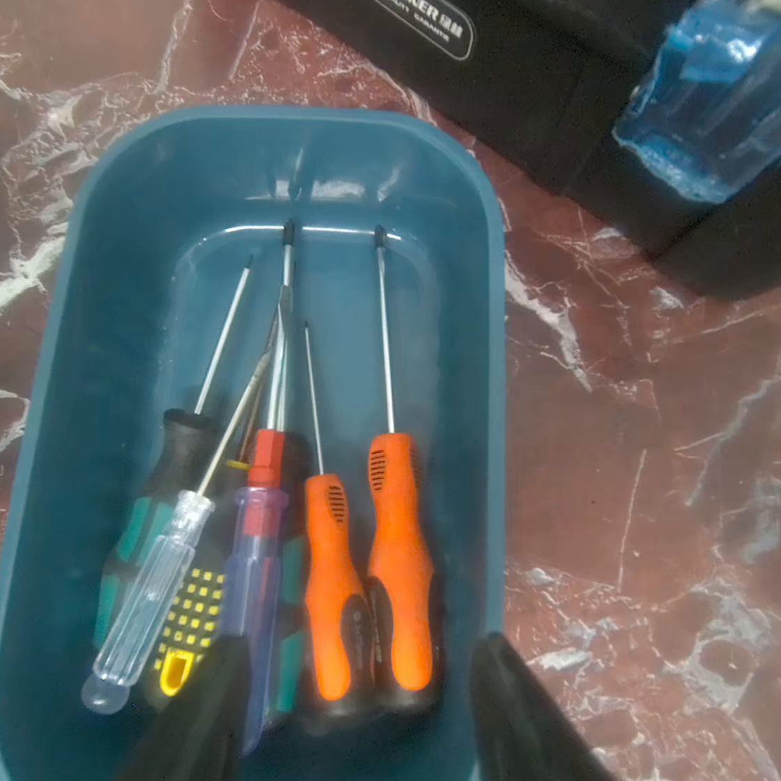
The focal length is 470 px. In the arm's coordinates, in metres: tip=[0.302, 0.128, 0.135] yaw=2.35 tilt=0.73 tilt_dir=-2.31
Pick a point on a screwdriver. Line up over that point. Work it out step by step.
Screwdriver: at (403, 591)
Spot straight below the gripper: (372, 593)
Gap right in the image ≈ 0.011 m
Gap up in the image ≈ 0.001 m
Image right, in the arm's axes = (cos(yaw), sin(yaw)) = (cos(2.35), sin(2.35)) = (-0.703, 0.711)
Image up, in the arm's axes = (-sin(yaw), cos(yaw)) = (-0.711, -0.703)
Move = gap right × image right + gap up × image up = 0.011 × (-0.703, 0.711) + 0.001 × (-0.711, -0.703) = (-0.008, 0.007) m
Target = tip + move = (0.302, 0.128) + (-0.008, 0.007) = (0.294, 0.135) m
Distance to move = √((-0.008)² + 0.007²) = 0.011 m
Lined up before moving (within 0.02 m)? 0.011 < 0.02, so yes
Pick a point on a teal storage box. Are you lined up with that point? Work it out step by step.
Teal storage box: at (192, 192)
Spot straight below the gripper: (372, 593)
Gap right in the image ≈ -0.082 m
Gap up in the image ≈ 0.162 m
Image right, in the arm's axes = (cos(yaw), sin(yaw)) = (cos(2.35), sin(2.35)) = (-0.703, 0.711)
Image up, in the arm's axes = (-sin(yaw), cos(yaw)) = (-0.711, -0.703)
Move = gap right × image right + gap up × image up = -0.082 × (-0.703, 0.711) + 0.162 × (-0.711, -0.703) = (-0.058, -0.172) m
Target = tip + move = (0.302, 0.128) + (-0.058, -0.172) = (0.244, -0.044) m
Distance to move = √((-0.058)² + (-0.172)²) = 0.182 m
Lined up (within 0.02 m)? 0.182 ≥ 0.02, so no
